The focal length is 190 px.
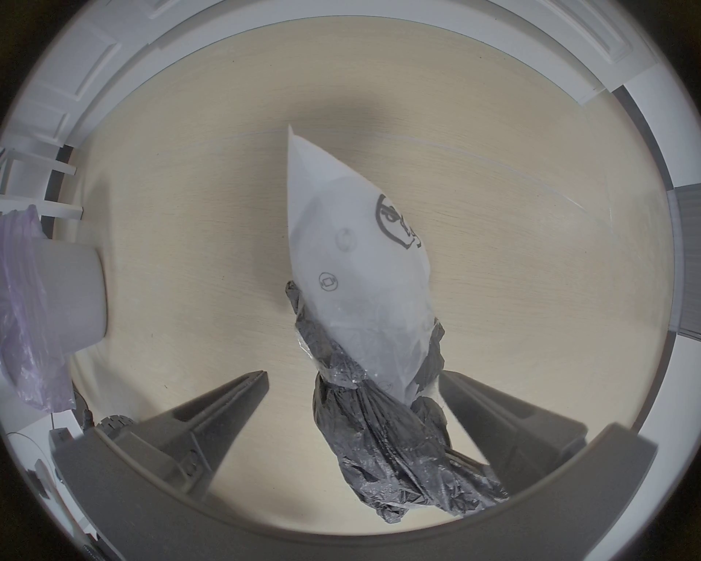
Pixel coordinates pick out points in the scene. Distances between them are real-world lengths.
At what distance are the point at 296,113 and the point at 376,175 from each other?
101 millimetres

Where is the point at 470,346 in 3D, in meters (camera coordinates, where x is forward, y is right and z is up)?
(0.147, 0.107, -0.059)

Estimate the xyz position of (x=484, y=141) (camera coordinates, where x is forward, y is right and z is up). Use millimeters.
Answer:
(134, 131, 136)

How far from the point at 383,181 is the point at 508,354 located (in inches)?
7.91

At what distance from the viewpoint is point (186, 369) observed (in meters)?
0.16

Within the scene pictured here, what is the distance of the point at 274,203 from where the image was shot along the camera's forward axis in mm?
143

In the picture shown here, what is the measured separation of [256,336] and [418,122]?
0.793ft

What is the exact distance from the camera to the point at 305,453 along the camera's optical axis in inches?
6.22

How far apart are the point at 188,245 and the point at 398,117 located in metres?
0.23

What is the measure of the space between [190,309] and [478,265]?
270mm

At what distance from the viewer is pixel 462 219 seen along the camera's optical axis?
14.0 centimetres

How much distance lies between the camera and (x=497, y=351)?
0.15 meters

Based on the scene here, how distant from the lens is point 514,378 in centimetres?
14.8

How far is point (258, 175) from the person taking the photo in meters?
0.14

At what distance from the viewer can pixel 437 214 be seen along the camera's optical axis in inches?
5.54

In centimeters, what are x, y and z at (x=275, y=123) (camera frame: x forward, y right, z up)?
(13.8, -7.1, 14.7)

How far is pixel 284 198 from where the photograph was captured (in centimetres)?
14.3

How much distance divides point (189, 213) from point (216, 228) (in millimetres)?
43
